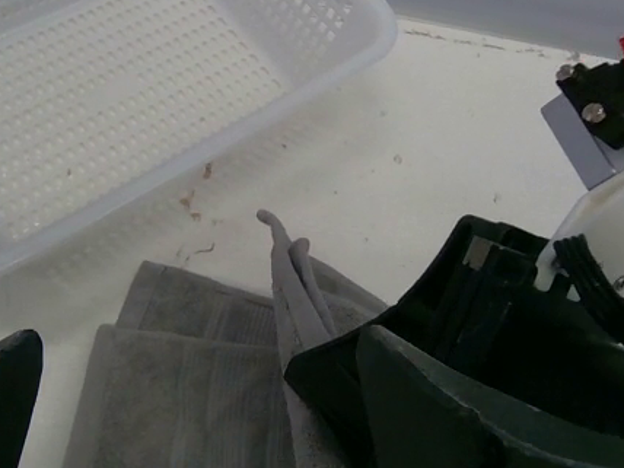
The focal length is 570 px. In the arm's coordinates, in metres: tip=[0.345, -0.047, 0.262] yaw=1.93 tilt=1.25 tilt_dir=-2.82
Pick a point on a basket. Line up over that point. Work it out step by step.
Basket: at (24, 56)
Where the gripper would land: (172, 425)
Gap right in the image ≈ -0.134 m
Gap up in the image ≈ 0.287 m
Image right, in the arm's axes = (cos(yaw), sin(yaw)) = (cos(1.93), sin(1.93)) = (-0.352, 0.936)
Image up, in the arm's axes = (-sin(yaw), cos(yaw)) = (-0.936, -0.352)
Move = gap right × image right + gap up × image up = -0.134 × (-0.352, 0.936) + 0.287 × (-0.936, -0.352) = (-0.221, -0.226) m
Goal = tip + move = (0.345, -0.047) + (-0.221, -0.226) = (0.124, -0.273) m
Length of the move = √((-0.221)² + (-0.226)²) = 0.316 m
Lined up already (within 0.02 m)? 0.316 ≥ 0.02, so no
